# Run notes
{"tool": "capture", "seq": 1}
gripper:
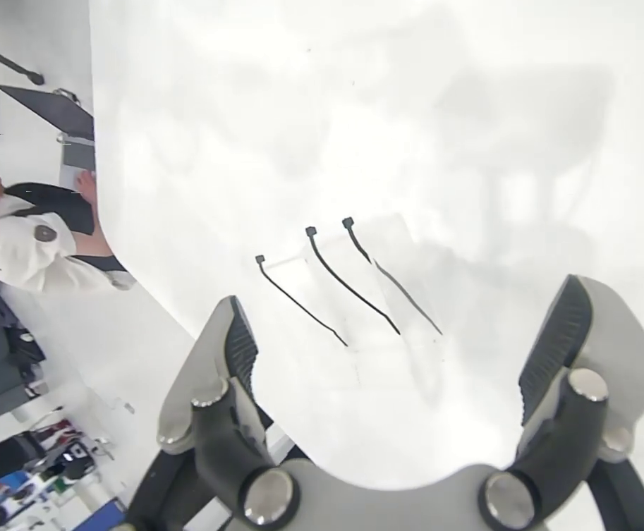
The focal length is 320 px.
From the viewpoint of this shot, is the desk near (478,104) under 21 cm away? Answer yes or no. Yes.
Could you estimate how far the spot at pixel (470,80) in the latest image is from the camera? It's 13.6 cm away.
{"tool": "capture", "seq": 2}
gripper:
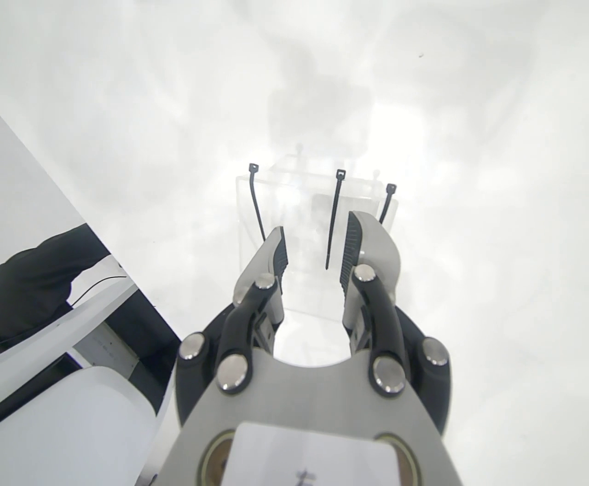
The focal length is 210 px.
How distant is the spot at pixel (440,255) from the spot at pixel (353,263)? My estimate is 10.0 cm.
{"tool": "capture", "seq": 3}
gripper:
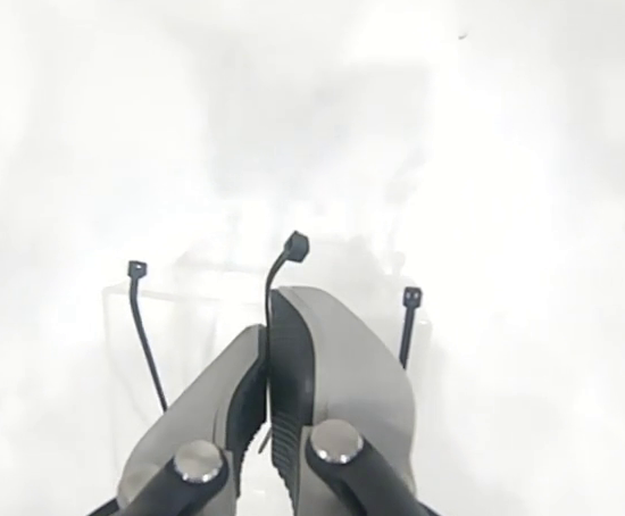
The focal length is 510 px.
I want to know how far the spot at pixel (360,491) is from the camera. Around 7.6 cm.
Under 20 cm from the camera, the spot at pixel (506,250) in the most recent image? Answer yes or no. Yes.
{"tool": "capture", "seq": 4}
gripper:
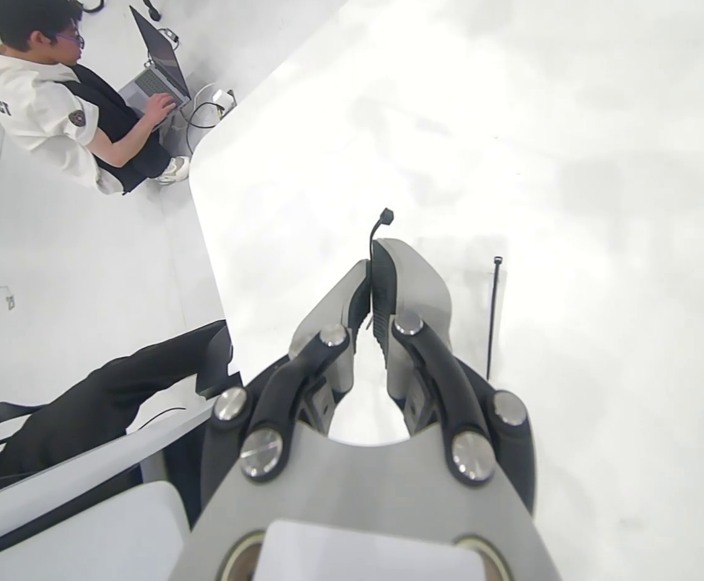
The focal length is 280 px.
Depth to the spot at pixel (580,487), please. I'd say 18.8 cm.
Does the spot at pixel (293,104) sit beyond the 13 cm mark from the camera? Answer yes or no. Yes.
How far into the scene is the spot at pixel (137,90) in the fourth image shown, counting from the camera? The depth is 128.6 cm.
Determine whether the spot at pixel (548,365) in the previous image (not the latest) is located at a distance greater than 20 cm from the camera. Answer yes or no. No.
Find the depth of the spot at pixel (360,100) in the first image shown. Around 17.4 cm.
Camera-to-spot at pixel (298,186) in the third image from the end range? Estimated at 15.9 cm.
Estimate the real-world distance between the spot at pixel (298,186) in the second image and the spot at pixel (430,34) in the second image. Looks like 11.6 cm.
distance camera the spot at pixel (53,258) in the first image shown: That's 143.2 cm.
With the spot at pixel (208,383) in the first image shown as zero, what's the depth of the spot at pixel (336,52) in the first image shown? 8.2 cm more distance.
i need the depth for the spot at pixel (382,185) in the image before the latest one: I'd say 16.9 cm.
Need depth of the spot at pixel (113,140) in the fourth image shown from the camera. That's 117.2 cm.
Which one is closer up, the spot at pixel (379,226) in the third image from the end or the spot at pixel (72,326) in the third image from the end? The spot at pixel (379,226) in the third image from the end is closest.
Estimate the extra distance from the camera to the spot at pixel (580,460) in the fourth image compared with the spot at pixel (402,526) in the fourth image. 13.3 cm.
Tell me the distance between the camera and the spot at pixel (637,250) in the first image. I'd estimate 11.1 cm.
